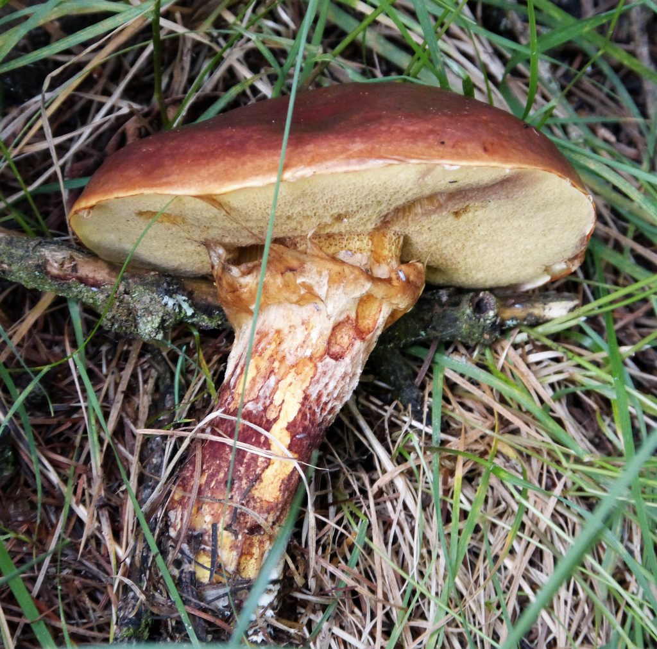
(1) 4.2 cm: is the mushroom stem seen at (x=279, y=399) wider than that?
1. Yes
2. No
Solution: 2
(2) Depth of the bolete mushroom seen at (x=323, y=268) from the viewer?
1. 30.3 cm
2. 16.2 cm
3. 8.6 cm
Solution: 2
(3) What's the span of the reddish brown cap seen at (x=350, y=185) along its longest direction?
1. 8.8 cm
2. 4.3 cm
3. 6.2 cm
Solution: 1
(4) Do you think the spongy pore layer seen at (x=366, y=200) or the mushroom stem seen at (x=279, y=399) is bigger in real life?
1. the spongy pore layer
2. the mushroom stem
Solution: 1
